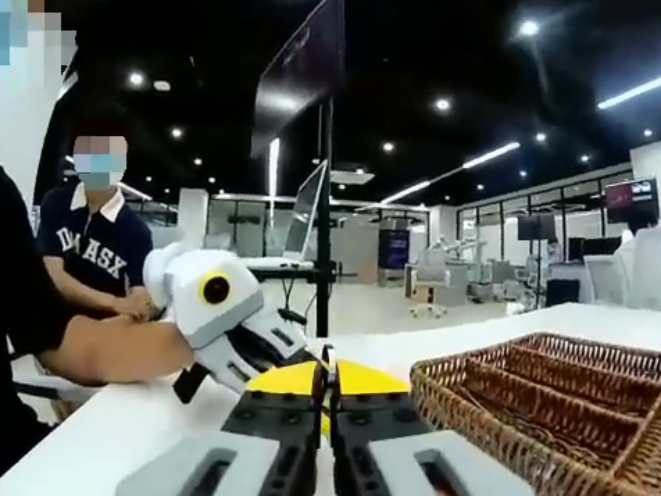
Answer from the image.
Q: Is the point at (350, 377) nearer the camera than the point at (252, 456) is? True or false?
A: False.
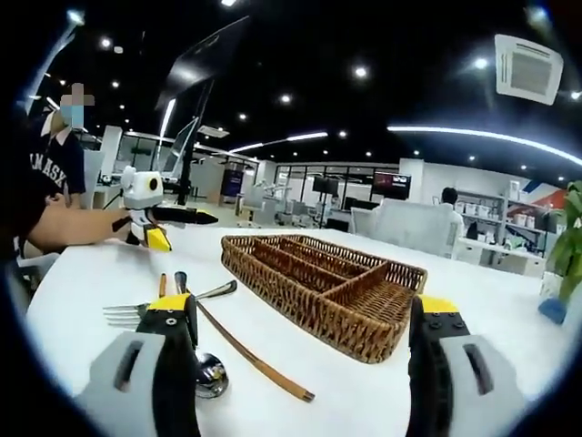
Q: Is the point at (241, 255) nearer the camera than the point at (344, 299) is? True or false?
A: False.
